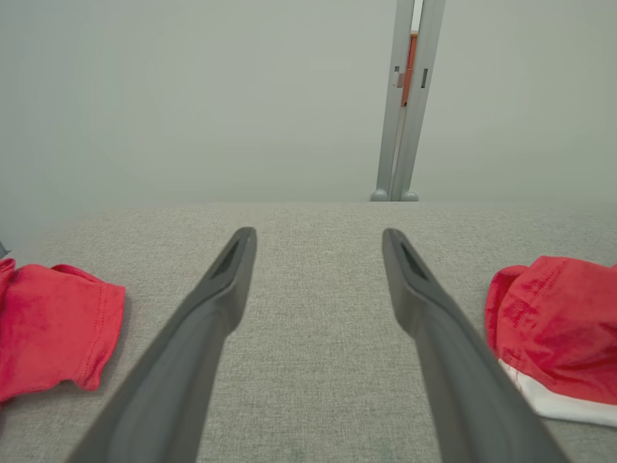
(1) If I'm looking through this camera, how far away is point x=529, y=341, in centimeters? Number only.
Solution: 21.3
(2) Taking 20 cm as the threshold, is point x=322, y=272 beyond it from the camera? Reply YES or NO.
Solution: YES
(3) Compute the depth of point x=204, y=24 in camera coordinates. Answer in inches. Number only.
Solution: 21.3
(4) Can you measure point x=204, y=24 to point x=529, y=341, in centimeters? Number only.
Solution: 64.7
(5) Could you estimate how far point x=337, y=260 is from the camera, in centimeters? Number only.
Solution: 30.0
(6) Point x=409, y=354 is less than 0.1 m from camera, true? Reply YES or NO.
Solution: NO
